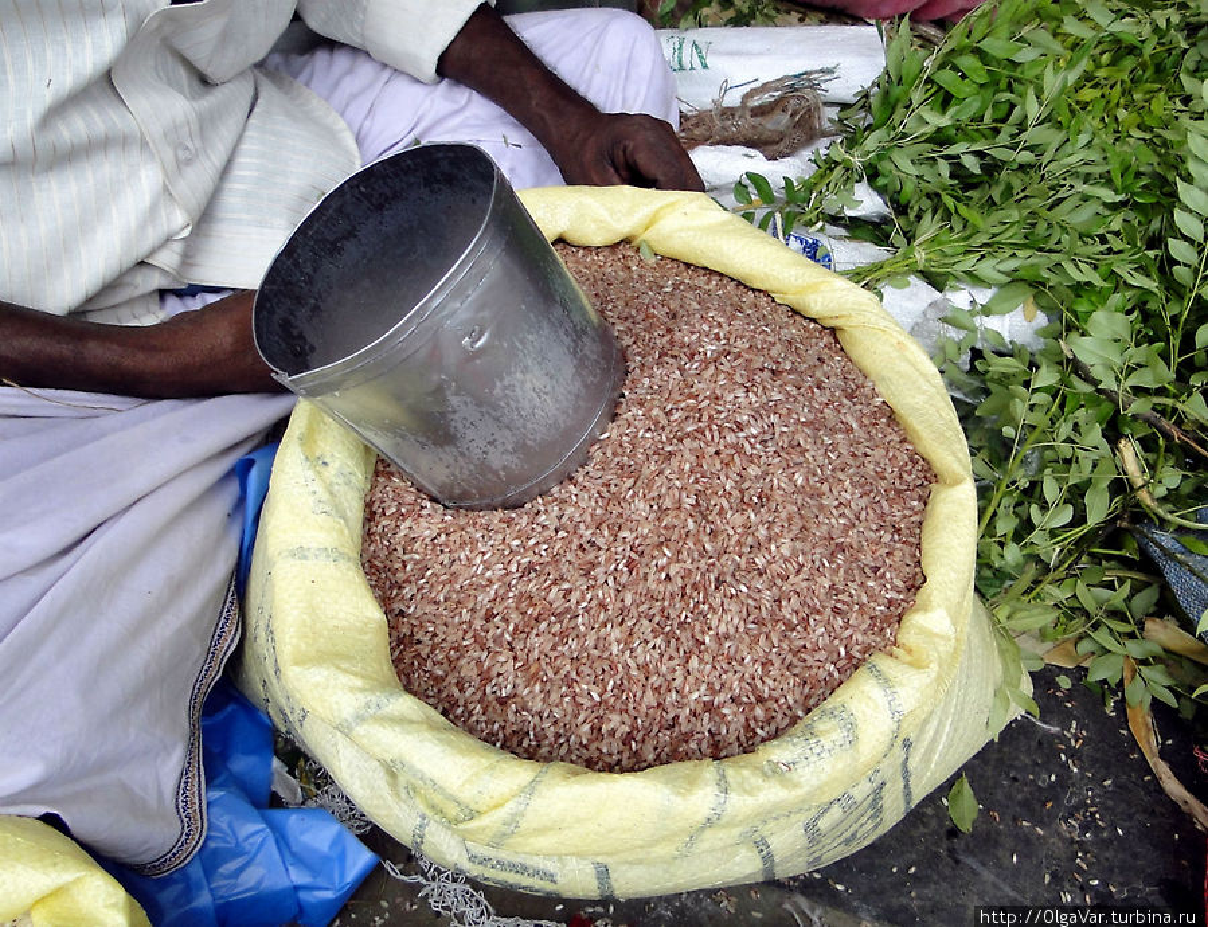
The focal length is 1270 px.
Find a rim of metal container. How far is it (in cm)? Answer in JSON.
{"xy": [421, 304], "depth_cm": 64.3}
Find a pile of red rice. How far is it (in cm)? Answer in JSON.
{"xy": [665, 543], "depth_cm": 73.7}
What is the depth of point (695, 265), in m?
0.887
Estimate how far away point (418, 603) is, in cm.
77.2
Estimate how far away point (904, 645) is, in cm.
74.2
